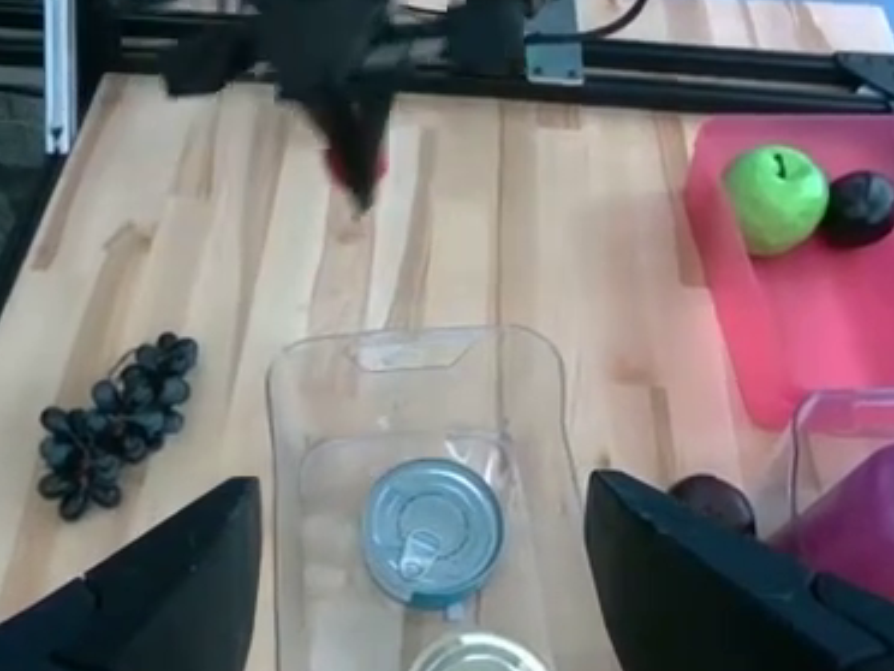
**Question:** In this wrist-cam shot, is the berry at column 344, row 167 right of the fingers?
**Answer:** no

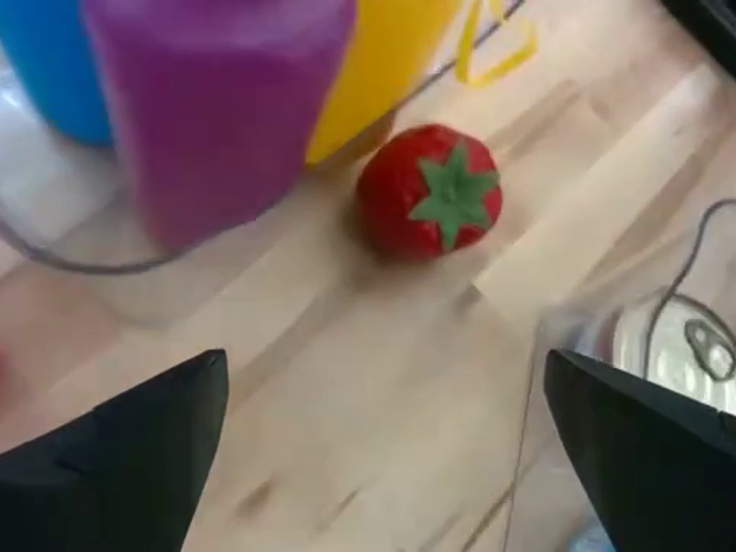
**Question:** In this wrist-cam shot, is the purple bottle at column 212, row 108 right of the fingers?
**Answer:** no

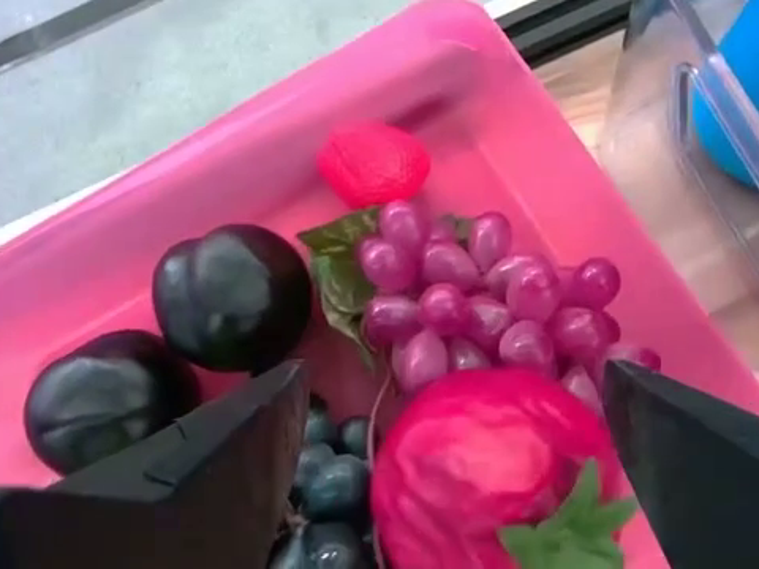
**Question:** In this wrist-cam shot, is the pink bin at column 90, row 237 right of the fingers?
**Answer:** no

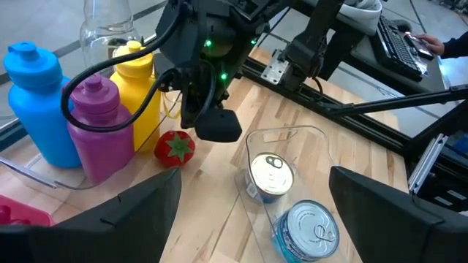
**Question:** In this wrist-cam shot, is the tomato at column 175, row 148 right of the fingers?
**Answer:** no

